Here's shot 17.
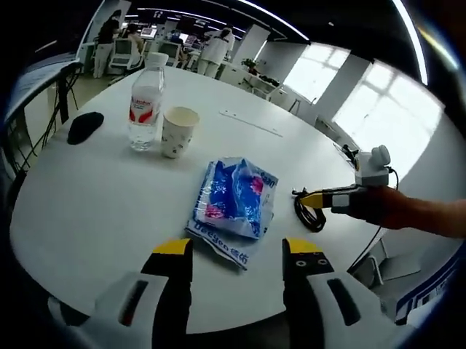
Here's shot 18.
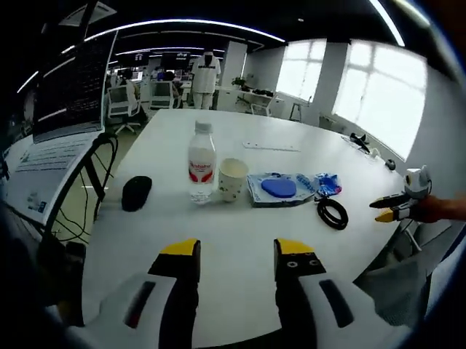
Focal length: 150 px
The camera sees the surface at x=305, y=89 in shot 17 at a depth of 3.27 m.
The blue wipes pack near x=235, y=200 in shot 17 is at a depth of 0.22 m.
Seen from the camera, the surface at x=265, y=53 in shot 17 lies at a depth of 5.02 m.
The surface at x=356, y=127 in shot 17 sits 2.04 m from the camera.
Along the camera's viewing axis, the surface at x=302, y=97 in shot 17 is 3.20 m out.
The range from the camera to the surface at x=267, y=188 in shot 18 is 0.39 m.
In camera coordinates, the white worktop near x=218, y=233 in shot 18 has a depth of 0.27 m.
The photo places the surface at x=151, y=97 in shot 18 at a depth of 2.20 m.
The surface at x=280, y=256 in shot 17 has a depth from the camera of 0.23 m.
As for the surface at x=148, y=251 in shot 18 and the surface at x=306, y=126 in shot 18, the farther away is the surface at x=306, y=126 in shot 18.
